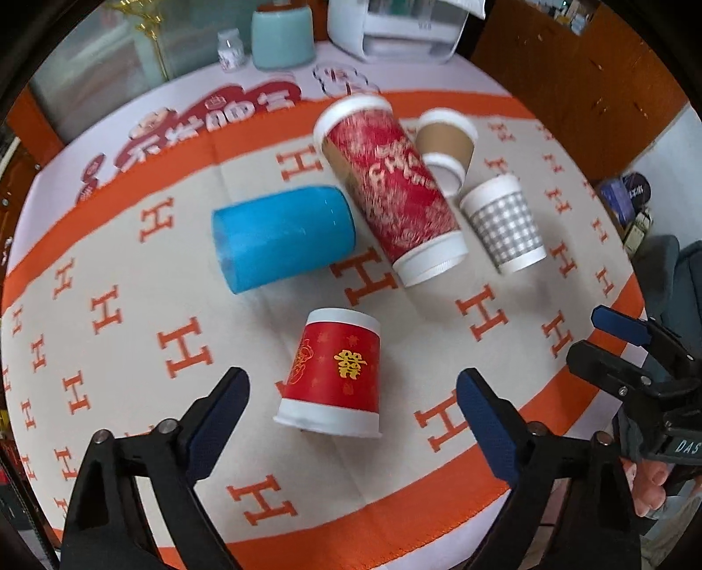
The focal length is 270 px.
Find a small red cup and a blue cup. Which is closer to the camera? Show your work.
Small red cup: at (336, 372), depth ≈ 15.4 cm
Blue cup: at (282, 236), depth ≈ 18.2 cm
Comparison: 15.4 < 18.2
Closer to the camera: small red cup
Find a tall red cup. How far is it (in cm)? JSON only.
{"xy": [388, 189], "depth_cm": 19.3}
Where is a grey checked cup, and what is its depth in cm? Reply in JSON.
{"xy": [504, 226], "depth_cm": 21.5}
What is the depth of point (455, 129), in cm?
23.3
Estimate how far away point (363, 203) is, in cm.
21.3
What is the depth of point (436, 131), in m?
0.237
